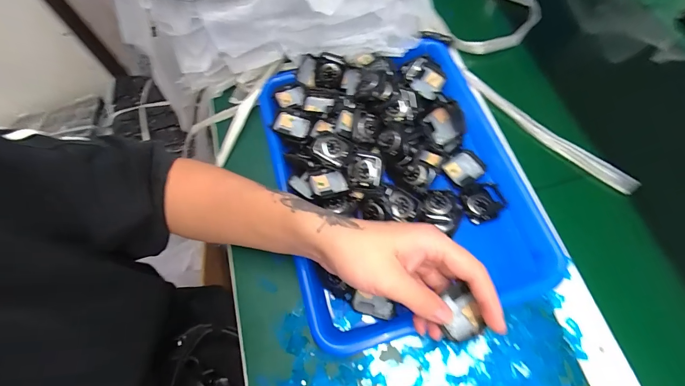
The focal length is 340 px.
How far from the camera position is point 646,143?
78.8cm

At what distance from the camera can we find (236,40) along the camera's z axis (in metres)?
0.393

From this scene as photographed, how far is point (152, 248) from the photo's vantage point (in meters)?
0.391

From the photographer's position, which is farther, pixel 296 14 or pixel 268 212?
pixel 296 14

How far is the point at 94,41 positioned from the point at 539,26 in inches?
56.80

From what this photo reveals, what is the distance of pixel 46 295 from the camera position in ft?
0.851

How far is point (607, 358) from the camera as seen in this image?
307 millimetres

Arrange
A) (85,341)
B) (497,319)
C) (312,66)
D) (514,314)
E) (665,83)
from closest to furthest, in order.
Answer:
(497,319)
(85,341)
(514,314)
(312,66)
(665,83)

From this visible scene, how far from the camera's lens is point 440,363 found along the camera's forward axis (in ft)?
1.027

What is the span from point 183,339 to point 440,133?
397 millimetres

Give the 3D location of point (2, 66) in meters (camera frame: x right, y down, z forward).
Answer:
(-1.028, -0.383, 1.021)

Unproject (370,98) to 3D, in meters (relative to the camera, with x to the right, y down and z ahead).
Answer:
(0.032, -0.106, 0.376)

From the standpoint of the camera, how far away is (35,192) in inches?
10.12

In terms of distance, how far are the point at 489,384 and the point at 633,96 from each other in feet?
2.685

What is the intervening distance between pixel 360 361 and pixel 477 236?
0.567 ft

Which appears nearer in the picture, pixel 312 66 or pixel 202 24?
pixel 202 24

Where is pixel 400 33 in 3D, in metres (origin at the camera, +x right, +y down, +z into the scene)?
(0.076, -0.208, 0.440)

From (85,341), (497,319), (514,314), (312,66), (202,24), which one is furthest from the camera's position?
(312,66)

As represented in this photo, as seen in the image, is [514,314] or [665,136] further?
[665,136]

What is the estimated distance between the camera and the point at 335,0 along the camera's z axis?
0.364 meters

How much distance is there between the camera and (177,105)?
1.652 feet

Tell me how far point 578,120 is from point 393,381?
902 millimetres

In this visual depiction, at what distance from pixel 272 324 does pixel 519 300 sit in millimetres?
236
